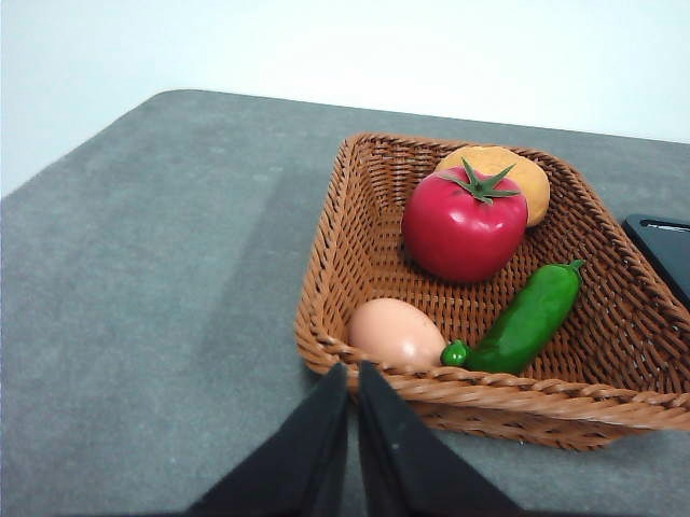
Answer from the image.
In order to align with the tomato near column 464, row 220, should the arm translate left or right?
Going by the photo, right.
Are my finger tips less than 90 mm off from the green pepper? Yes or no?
No.
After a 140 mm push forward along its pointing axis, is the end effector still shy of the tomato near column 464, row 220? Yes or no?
Yes.
